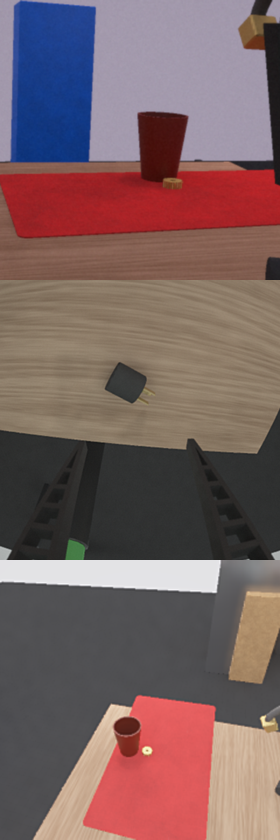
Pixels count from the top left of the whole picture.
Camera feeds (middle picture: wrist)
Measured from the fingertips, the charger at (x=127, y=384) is 2.8 in away.
